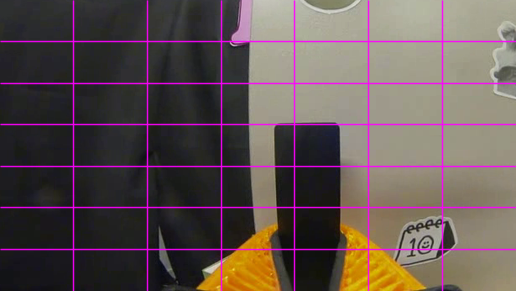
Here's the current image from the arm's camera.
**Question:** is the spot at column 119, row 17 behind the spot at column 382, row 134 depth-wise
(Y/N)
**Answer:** Y

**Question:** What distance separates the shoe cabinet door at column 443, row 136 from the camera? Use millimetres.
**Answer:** 160 mm

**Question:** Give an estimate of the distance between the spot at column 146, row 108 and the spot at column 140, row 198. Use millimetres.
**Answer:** 357 mm

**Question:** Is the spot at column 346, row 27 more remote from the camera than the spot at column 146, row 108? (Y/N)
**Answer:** N

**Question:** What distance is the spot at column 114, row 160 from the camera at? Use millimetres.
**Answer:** 822 mm

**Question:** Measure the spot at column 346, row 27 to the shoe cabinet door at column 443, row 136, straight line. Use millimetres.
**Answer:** 115 mm

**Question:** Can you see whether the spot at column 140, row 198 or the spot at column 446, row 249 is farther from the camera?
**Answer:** The spot at column 140, row 198

